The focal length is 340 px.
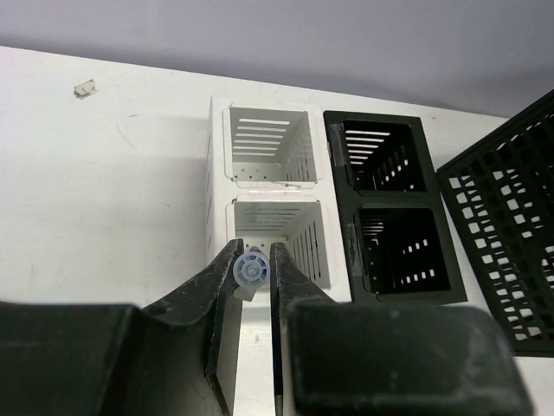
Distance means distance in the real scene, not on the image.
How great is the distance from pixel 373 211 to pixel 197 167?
22.4 cm

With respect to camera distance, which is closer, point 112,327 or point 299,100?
point 112,327

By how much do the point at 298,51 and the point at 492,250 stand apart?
36.1 cm

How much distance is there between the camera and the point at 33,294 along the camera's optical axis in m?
0.34

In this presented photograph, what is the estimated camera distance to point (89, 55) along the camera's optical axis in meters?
0.46

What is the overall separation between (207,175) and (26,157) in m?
0.21

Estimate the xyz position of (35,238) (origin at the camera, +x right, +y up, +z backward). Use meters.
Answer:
(-0.248, -0.029, -0.356)

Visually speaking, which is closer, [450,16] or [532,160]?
[532,160]

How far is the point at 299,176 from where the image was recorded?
1.124ft

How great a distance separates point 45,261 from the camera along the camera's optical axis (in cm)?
35.0

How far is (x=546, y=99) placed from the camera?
0.34 m

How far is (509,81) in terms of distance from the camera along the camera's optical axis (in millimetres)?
509

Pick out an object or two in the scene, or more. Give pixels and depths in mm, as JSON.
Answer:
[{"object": "pale-blue marker", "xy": [252, 269], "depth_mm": 124}]

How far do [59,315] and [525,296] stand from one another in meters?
0.49

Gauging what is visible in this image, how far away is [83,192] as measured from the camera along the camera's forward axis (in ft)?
1.26

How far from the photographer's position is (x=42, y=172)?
1.252 feet

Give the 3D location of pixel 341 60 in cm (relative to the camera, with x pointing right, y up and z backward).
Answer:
(9.9, 21.1, -47.3)

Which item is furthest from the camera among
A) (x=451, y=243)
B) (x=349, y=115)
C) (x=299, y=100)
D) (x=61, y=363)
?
(x=299, y=100)
